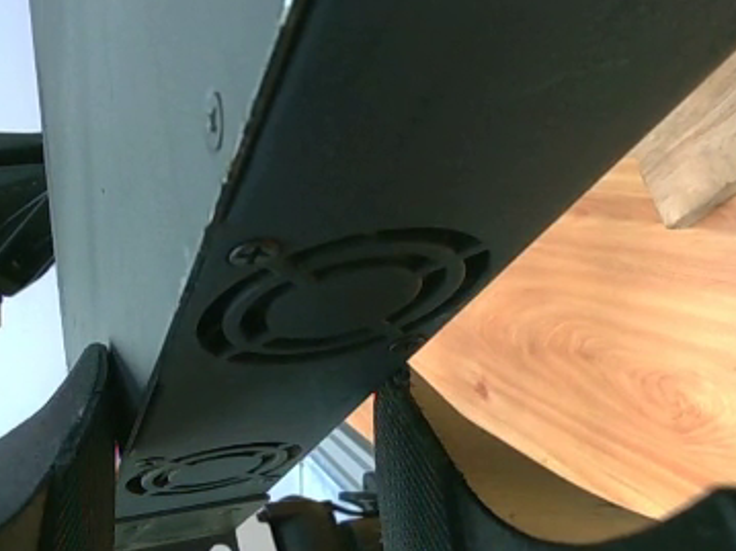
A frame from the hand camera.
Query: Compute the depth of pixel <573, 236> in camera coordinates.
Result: 20.2 inches
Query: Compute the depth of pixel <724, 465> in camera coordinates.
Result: 16.5 inches
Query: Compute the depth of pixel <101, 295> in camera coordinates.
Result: 5.5 inches
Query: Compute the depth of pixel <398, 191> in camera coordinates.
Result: 3.0 inches
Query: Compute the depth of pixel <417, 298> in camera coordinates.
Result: 4.0 inches
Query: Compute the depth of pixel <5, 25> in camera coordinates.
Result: 31.3 inches
